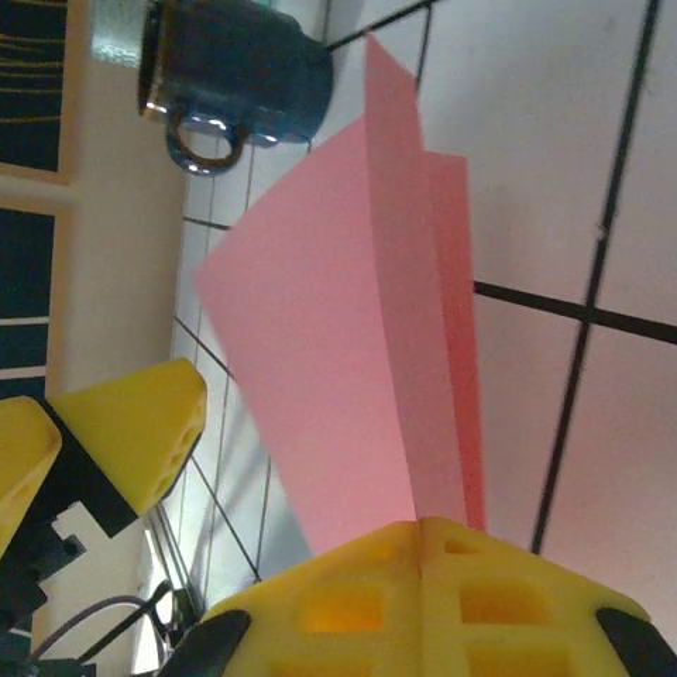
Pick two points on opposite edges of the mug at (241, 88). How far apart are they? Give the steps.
Physical size ≈ 9.2 cm
Edges: (138, 88), (332, 88)
Size in the image = 332 − 138 = 194 px
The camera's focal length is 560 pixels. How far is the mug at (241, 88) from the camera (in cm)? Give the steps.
Depth = focal length × physical size / size in the image = 560 × 9.2 / 194 = 26.6 cm
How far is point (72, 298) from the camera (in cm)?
57.7
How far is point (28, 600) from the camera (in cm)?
18.3
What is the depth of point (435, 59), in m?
0.20
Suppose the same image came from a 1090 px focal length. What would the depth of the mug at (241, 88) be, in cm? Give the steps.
Depth = focal length × physical size / size in the image = 1090 × 9.2 / 194 = 51.7 cm
